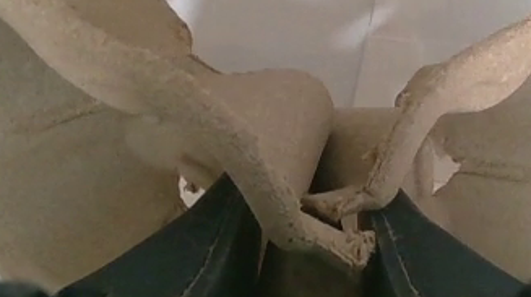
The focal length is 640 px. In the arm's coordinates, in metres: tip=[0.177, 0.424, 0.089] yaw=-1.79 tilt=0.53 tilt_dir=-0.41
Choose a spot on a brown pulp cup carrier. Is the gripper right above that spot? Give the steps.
Brown pulp cup carrier: at (43, 129)
Where the gripper would land: (307, 157)
Error right in the picture ≈ -0.060 m
Error up in the picture ≈ 0.007 m
Picture right, in the arm's axes = (cos(yaw), sin(yaw)) = (cos(-1.79), sin(-1.79)) = (-0.217, -0.976)
Picture up, in the arm's axes = (-sin(yaw), cos(yaw)) = (0.976, -0.217)
Move = error right · picture right + error up · picture up = -0.060 · (-0.217, -0.976) + 0.007 · (0.976, -0.217) = (0.020, 0.057) m
New position = tip + move = (0.177, 0.424) + (0.020, 0.057) = (0.197, 0.481) m
Length of the move = √(0.020² + 0.057²) = 0.060 m
Lined up (within 0.02 m)? 0.060 ≥ 0.02, so no
